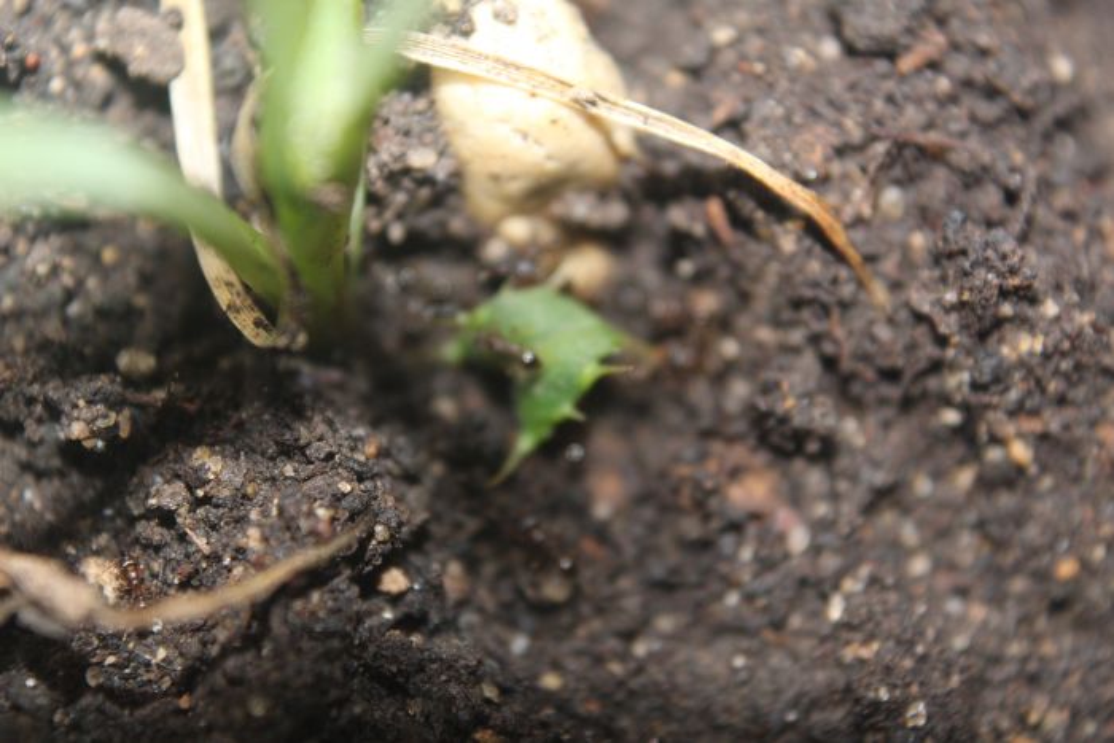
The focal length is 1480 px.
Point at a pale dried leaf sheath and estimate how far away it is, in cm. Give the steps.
Position in the image: (646, 124)
Endpoints: (370, 29), (885, 291)
Size in pixels = √((885 − 370)² + (291 − 29)²) = 578 px
Real size ≈ 4.3 cm
Depth = focal length × real size / size in pixels = 1480 × 4.3 / 578 = 11.0 cm
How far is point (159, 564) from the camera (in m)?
0.105
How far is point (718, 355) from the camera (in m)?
0.123
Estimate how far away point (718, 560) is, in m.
0.119
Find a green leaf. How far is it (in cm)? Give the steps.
Position in the image: (549, 352)
Endpoints: (533, 288), (551, 435)
Size in pixels = √((551 − 533)² + (435 − 288)²) = 148 px
Real size ≈ 1.2 cm
Depth = focal length × real size / size in pixels = 1480 × 1.2 / 148 = 12.0 cm
